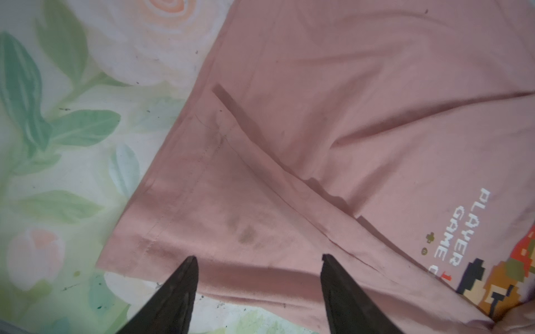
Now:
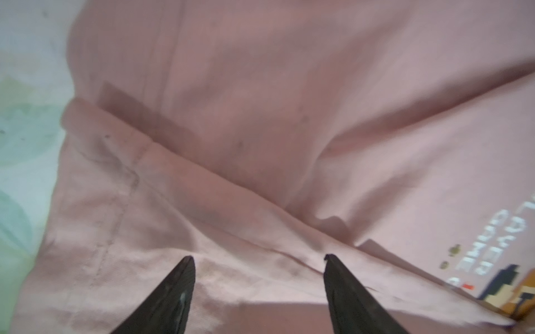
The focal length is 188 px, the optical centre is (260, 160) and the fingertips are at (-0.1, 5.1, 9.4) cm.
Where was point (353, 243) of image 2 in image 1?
[353, 215]
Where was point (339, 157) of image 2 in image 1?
[344, 148]
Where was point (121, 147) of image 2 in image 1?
[224, 119]
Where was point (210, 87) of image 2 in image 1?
[271, 95]
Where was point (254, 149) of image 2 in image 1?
[291, 136]
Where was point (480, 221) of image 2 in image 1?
[446, 213]
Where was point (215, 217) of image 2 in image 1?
[268, 177]
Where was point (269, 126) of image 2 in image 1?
[302, 123]
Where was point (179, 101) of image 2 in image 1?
[252, 101]
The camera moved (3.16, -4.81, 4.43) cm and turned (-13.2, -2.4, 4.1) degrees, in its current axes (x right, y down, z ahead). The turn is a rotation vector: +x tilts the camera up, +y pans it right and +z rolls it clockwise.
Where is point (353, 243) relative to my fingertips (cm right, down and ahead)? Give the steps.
Match in image 1: (353, 215)
Lens distortion: small
With the camera's turn undone = (353, 215) rotated by (13.2, 2.4, -4.1) degrees = (362, 164)
Shift in y = 164 - 243 = -79 px
Pixels from centre = 164 - 160 = 4 px
Depth = (focal length · move down - pixels from centre · move ahead) / shift = (188 · (-4.81) - 4 · 4.43) / (-79) = (-904.28 - 17.72) / (-79) = -922 / (-79) = 11.7 cm
Right of the camera ≈ 5.8 cm
Down from the camera ≈ 4.8 cm
From the fingertips = (right, down, depth) - fingertips = (5.8, 4.8, 11.7) - (-0.1, 5.1, 9.4) = (5.9, -0.3, 2.3) cm
Would closing now pinch that exact spot? no
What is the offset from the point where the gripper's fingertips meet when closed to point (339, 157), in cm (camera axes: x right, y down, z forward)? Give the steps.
Match in image 1: (344, 148)
Lens distortion: small
With the camera's turn undone = (344, 148) rotated by (13.2, 2.4, -4.1) degrees = (355, 96)
Shift in y = 96 - 157 = -61 px
Pixels from centre = 96 - 160 = -64 px
Depth = (focal length · move down - pixels from centre · move ahead) / shift = (188 · (-4.81) - (-64) · 4.43) / (-61) = (-904.28 - (-283.52)) / (-61) = -620.76 / (-61) = 10.2 cm
Right of the camera = (x - centre x) · depth / focal length = (339 - 260) · 10.2 / 188 = 4.3 cm
Down from the camera = (y - centre y) · depth / focal length = (157 - 160) · 10.2 / 188 = -0.2 cm
From the fingertips = (right, down, depth) - fingertips = (4.3, -0.2, 10.2) - (-0.1, 5.1, 9.4) = (4.4, -5.3, 0.8) cm
Would closing now pinch that exact spot? no
